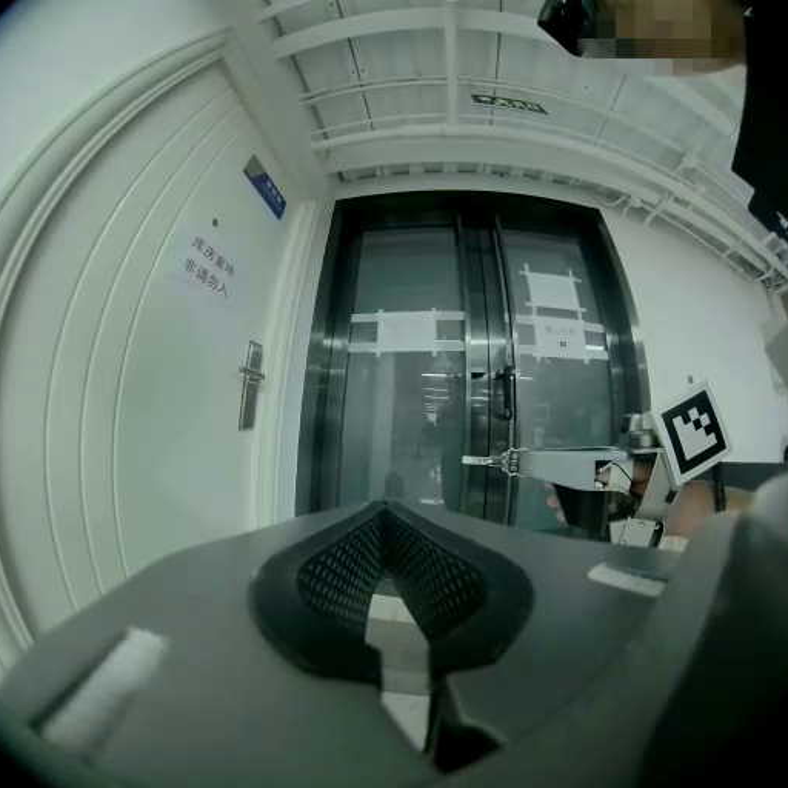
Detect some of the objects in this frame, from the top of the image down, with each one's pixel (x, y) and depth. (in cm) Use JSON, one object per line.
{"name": "white paper sign", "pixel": [199, 257], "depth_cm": 51.7}
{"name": "white paper sign", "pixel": [551, 291], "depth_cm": 111.3}
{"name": "glass double door", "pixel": [460, 325], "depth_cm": 117.8}
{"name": "white paper sign", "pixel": [410, 331], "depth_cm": 122.4}
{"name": "white paper sign", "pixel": [554, 337], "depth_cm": 107.3}

